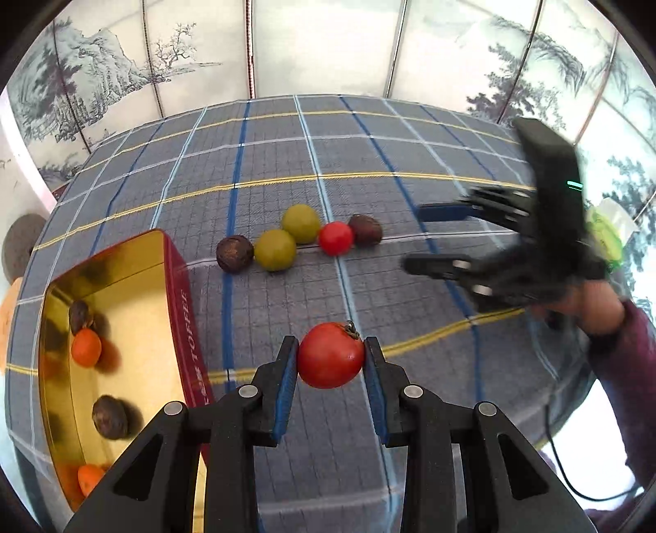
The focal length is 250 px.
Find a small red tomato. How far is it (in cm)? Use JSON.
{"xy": [335, 238], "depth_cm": 21.7}
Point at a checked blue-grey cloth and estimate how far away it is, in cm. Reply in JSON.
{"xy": [368, 164], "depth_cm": 32.4}
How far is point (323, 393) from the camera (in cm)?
17.4
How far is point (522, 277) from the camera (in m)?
0.130
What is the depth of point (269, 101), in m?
0.439
